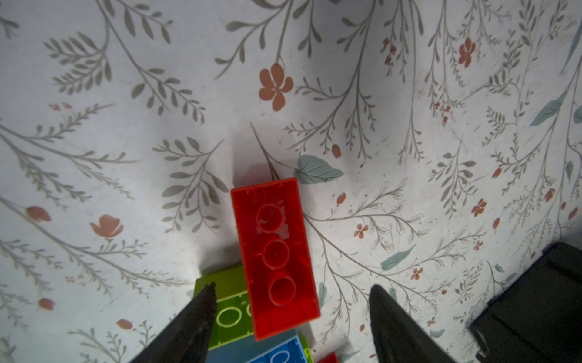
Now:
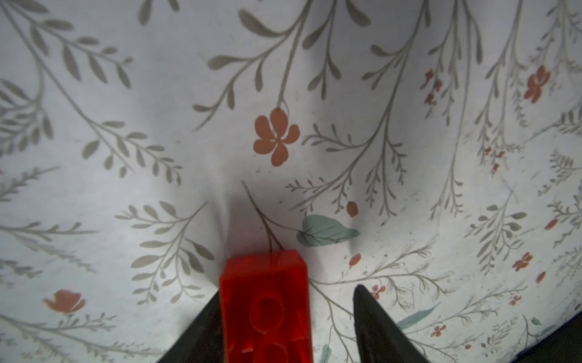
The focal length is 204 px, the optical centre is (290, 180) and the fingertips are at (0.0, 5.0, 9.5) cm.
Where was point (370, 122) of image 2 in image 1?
[345, 78]
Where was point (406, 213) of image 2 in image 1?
[379, 157]
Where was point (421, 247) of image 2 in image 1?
[394, 189]
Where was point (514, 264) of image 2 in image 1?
[472, 209]
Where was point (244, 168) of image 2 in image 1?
[252, 112]
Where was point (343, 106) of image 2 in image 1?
[325, 64]
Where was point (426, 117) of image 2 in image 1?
[387, 75]
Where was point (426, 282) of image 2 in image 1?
[401, 224]
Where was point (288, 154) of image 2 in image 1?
[284, 101]
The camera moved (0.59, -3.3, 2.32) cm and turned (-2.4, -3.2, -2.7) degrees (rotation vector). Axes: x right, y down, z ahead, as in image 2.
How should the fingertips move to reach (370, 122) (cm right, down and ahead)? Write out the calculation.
In image 1: (345, 78)
Lens distortion: small, but non-square pixels can throw off triangulation
Depth by eye ≈ 8.4 cm
Right of the camera ≈ 3.3 cm
Down from the camera ≈ -2.2 cm
Offset = (right, down, depth) − fingertips = (3.3, -2.2, 8.4) − (0.0, 5.0, 9.5) = (3.3, -7.2, -1.1) cm
Between the fingers? no
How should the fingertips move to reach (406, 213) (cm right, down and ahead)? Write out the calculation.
In image 1: (379, 157)
Lens distortion: small
Without the rotation = (379, 157) rotated by (2.4, 3.2, 2.7) degrees = (395, 152)
Parallax in y = 152 − 213 = -61 px
Pixels from centre = 152 − 180 = -28 px
Depth = (focal length × move down − pixels from centre × move ahead) ÷ parallax = (204 × (-3.3) − (-28) × 2.32) ÷ (-61) = (-673.2 − (-64.96)) ÷ (-61) = -608.24 ÷ (-61) = 10.0 cm
Right of the camera = (x − centre x) × depth ÷ focal length = (406 − 290) × 10.0 ÷ 204 = 5.7 cm
Down from the camera = (y − centre y) × depth ÷ focal length = (213 − 180) × 10.0 ÷ 204 = 1.6 cm
Offset = (right, down, depth) − fingertips = (5.7, 1.6, 10.0) − (0.0, 5.0, 9.5) = (5.7, -3.4, 0.5) cm
Between the fingers? no
